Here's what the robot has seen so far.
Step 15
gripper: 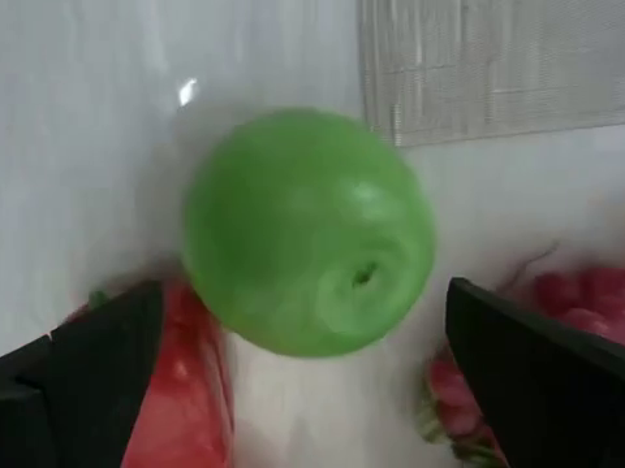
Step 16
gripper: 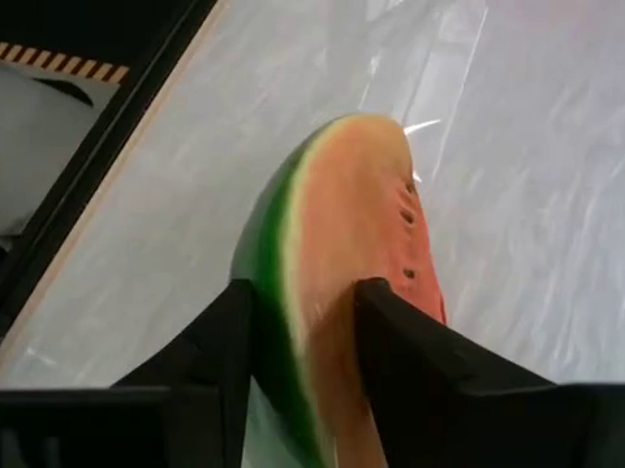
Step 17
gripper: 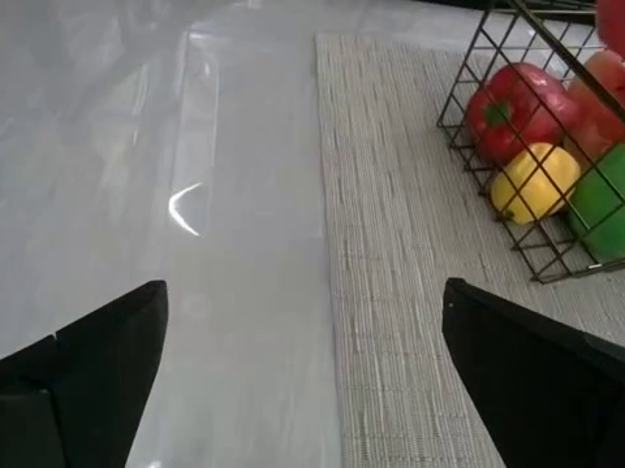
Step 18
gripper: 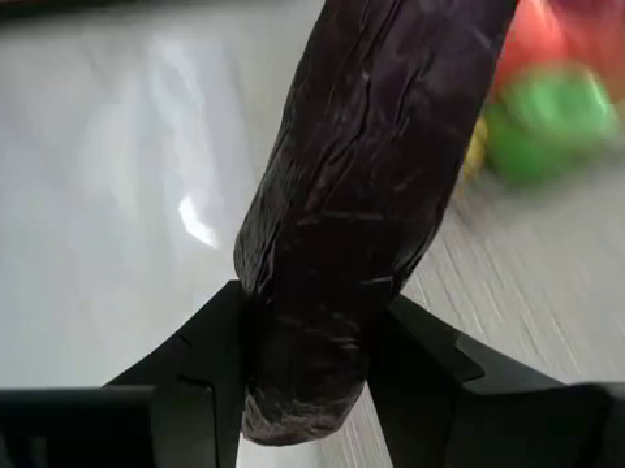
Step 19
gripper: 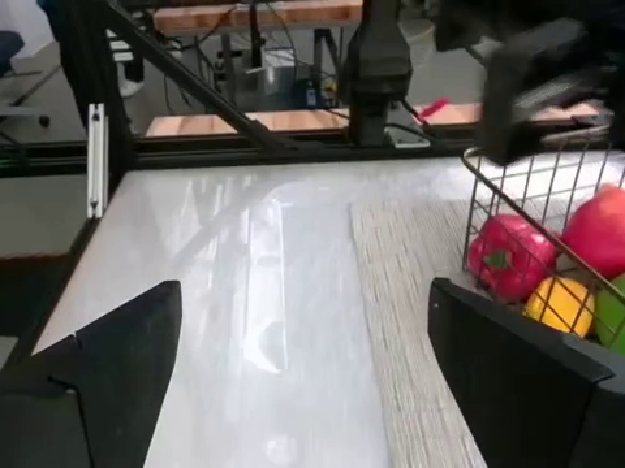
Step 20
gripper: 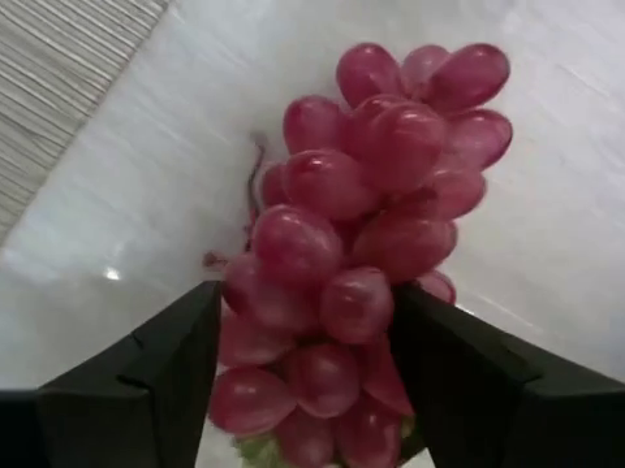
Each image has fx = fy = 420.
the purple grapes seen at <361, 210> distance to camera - 0.106m.
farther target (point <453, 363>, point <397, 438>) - Point <397, 438>.
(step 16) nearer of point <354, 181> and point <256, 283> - Point <256, 283>.
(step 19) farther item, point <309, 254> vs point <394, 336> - Point <309, 254>.
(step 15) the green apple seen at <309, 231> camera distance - 0.104m.
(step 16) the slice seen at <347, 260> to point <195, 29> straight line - 0.139m.
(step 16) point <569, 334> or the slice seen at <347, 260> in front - The slice seen at <347, 260>.
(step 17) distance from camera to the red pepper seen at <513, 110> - 0.334m.
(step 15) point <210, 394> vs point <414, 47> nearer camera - Point <210, 394>.
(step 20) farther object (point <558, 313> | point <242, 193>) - Point <558, 313>.
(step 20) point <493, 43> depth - 0.162m.
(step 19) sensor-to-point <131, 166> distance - 0.594m.
